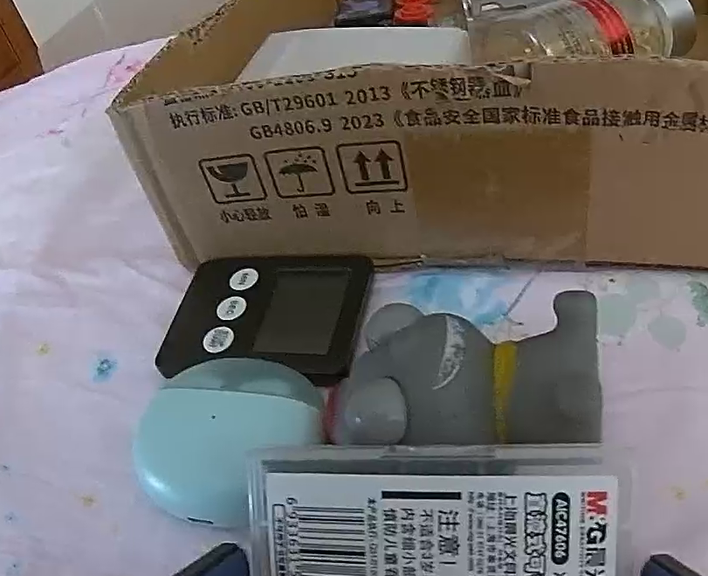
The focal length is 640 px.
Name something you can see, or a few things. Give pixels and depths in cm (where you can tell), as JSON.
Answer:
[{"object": "open cardboard box", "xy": [556, 183], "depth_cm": 18.9}, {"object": "black digital timer", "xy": [268, 322], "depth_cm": 21.5}, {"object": "round teal case", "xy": [207, 445], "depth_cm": 16.8}, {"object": "clear plastic case", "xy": [443, 558]}]

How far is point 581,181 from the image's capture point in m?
0.186

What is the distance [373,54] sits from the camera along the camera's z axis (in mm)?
238

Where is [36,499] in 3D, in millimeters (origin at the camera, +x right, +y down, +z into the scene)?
(-110, 65, 193)

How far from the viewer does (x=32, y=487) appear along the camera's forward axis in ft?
0.645

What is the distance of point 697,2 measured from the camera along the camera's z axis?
34.0 centimetres

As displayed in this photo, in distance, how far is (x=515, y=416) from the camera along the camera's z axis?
0.143 metres

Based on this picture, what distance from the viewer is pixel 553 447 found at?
12.8cm

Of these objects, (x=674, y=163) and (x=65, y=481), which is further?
(x=65, y=481)

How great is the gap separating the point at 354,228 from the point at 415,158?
0.036 m

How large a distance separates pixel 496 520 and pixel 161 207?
0.163m

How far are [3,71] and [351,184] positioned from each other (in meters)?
0.576

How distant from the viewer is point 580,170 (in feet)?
0.602

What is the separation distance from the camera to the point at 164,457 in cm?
17.0

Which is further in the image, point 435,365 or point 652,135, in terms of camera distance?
point 652,135

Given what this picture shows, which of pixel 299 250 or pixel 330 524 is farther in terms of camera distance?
pixel 299 250

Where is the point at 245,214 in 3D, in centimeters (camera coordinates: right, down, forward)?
(-3.8, -2.6, 22.5)
